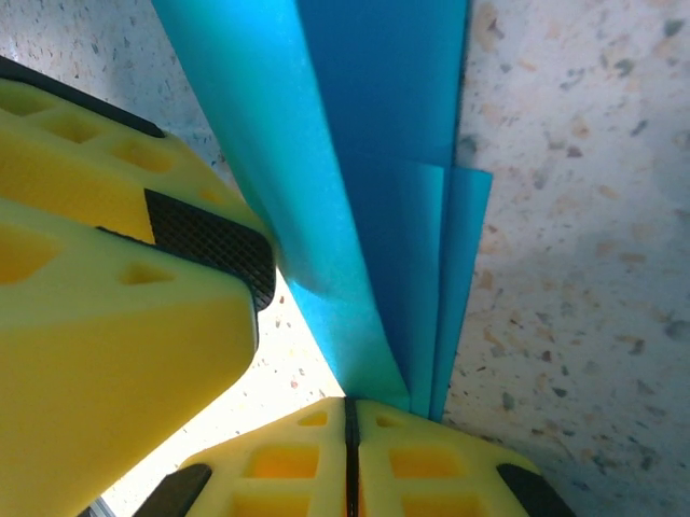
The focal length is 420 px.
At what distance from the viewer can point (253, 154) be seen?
0.07 meters

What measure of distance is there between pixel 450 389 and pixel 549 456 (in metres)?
0.02

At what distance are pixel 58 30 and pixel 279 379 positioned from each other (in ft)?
0.46

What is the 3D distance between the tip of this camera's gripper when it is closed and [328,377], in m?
0.01

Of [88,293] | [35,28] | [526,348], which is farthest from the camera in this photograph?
[35,28]

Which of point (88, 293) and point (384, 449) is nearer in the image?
point (88, 293)

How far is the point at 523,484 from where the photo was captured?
0.06 meters

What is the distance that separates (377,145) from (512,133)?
19 millimetres

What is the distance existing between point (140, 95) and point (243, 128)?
70 mm

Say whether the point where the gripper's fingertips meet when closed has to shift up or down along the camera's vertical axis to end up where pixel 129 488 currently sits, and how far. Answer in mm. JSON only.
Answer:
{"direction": "down", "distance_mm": 96}

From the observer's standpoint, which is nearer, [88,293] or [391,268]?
[88,293]

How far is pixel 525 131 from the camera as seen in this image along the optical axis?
0.186 ft

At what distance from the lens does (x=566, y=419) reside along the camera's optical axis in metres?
0.06

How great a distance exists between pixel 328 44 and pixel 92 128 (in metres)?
0.05

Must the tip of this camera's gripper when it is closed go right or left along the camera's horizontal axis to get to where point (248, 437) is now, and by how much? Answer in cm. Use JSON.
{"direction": "left", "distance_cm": 1.8}

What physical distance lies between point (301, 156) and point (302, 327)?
0.156 ft

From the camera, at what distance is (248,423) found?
12.8 cm

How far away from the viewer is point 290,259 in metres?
0.08

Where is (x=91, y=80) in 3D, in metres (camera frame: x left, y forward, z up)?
(0.083, 0.136, 0.060)

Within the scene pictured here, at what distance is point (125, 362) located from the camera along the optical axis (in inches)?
1.84

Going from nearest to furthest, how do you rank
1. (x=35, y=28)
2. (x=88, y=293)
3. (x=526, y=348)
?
(x=88, y=293) < (x=526, y=348) < (x=35, y=28)

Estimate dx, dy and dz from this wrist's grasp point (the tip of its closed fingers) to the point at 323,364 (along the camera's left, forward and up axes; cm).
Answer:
(0.7, 0.5, 1.1)

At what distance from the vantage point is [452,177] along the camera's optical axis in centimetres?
6.3

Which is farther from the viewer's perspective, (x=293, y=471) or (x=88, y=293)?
(x=293, y=471)

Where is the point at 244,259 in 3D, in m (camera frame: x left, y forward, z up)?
(0.018, 0.072, 0.001)

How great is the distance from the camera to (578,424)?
0.06 meters

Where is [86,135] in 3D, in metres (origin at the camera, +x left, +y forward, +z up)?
(0.047, 0.076, 0.023)
